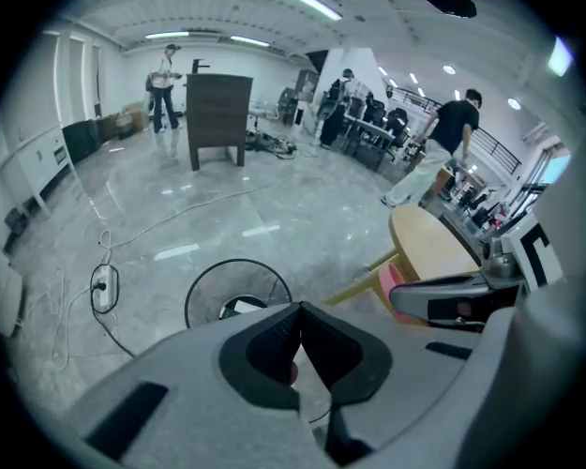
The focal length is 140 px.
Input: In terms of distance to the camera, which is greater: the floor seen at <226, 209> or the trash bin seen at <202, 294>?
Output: Probably the floor.
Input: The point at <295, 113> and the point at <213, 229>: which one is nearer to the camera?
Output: Looks like the point at <213, 229>.
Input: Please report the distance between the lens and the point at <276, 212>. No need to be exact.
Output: Looks like 0.89 m.
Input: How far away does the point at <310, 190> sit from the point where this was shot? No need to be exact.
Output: The depth is 1.18 m.
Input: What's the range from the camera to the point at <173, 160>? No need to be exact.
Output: Somewhere near 1.04 m.
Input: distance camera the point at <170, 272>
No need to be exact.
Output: 0.48 m, roughly.
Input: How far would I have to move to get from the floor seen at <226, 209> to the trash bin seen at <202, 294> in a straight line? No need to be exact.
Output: Roughly 0.61 m in a straight line.
